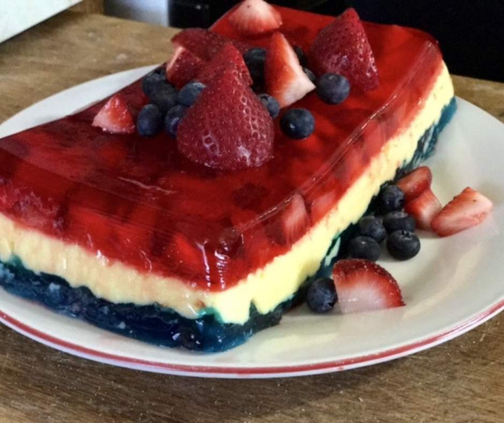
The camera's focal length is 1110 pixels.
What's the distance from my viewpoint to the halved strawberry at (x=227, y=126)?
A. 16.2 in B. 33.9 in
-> A
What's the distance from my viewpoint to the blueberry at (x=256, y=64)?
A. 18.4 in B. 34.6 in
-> A
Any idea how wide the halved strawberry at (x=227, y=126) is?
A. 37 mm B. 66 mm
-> A
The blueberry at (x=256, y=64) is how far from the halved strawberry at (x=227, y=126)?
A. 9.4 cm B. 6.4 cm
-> B
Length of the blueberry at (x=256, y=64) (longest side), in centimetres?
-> 1.5 cm
